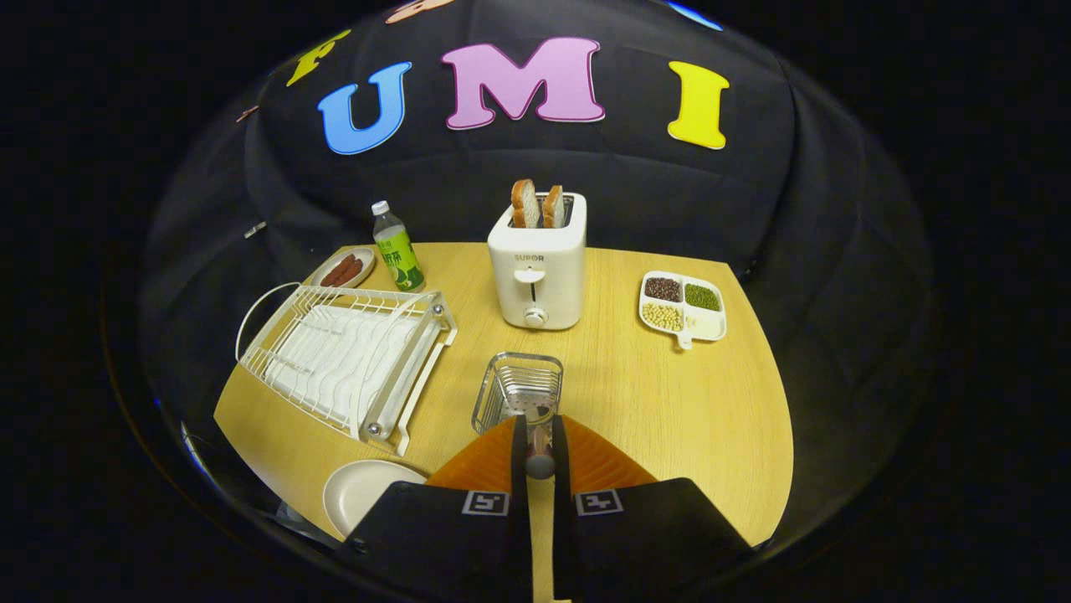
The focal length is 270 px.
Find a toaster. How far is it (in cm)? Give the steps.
Pixel: (537, 254)
Endpoints: (490, 259), (584, 261)
Size in pixels = sqrt((584 - 490)**2 + (261 - 259)**2) = 94 px
Physical size ~ 11.2 cm
Distance from the camera = focal length * physical size / size in pixels = 270 * 11.2 / 94 = 32.2 cm
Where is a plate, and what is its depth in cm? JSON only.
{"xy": [358, 482], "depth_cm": 20.5}
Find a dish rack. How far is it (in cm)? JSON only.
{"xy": [344, 350], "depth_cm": 37.4}
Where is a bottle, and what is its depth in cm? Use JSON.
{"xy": [388, 231], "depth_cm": 38.1}
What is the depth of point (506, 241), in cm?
30.7
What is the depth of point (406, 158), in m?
0.503
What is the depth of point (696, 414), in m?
0.276
